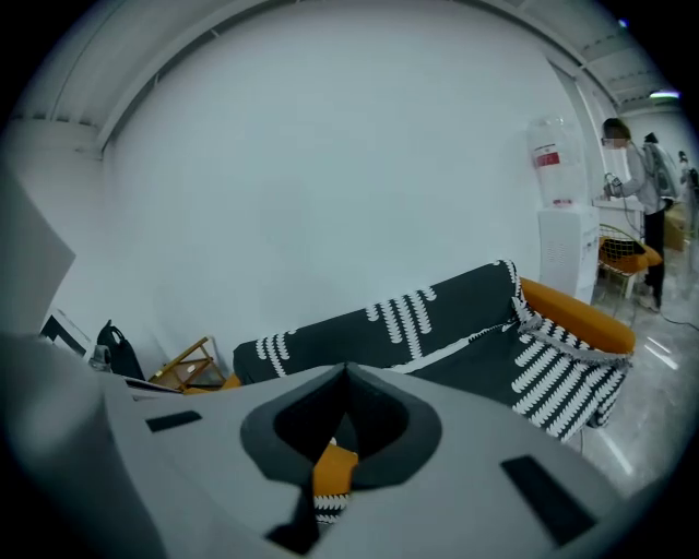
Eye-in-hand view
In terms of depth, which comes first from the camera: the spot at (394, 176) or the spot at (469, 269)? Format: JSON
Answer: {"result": "spot at (394, 176)"}
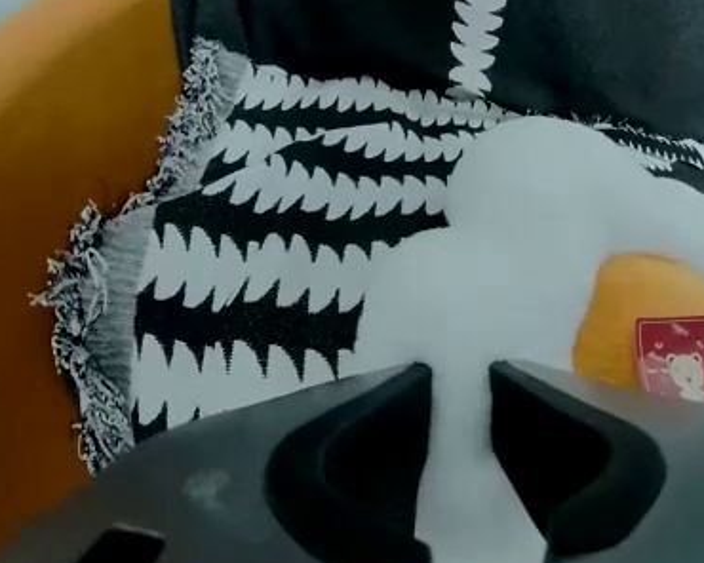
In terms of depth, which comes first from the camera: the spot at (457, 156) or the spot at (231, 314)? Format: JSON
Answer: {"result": "spot at (231, 314)"}
